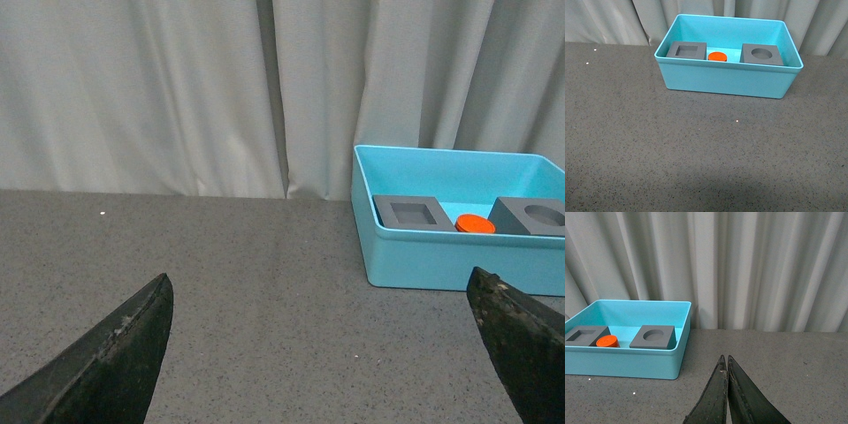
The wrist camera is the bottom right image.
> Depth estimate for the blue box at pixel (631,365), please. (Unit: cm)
Looks like 39.6 centimetres.
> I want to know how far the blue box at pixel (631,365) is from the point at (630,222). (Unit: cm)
roughly 37.0 centimetres
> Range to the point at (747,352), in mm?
Maybe 504 millimetres.
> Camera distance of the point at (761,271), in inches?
21.7 inches or so.
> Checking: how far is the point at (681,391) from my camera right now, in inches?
15.4 inches from the camera.
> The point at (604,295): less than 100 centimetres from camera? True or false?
true
